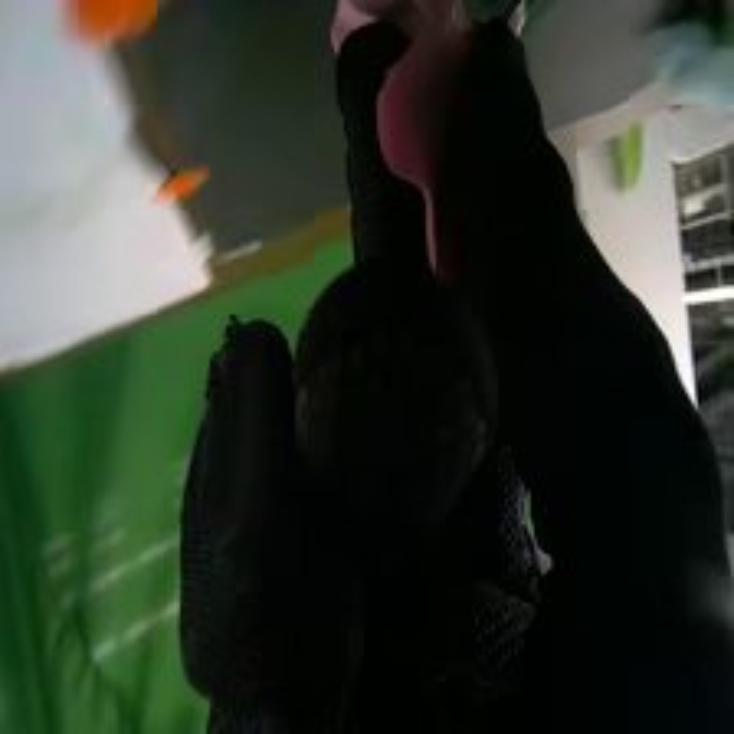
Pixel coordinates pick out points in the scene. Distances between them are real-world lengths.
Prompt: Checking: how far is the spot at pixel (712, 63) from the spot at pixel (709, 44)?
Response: 0.7 cm

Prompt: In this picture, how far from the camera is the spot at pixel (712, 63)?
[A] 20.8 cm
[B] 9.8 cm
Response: [A] 20.8 cm

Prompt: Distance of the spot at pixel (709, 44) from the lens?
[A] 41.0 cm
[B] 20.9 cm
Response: [B] 20.9 cm

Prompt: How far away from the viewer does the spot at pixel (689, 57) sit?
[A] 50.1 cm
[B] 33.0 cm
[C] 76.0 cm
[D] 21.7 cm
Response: [D] 21.7 cm

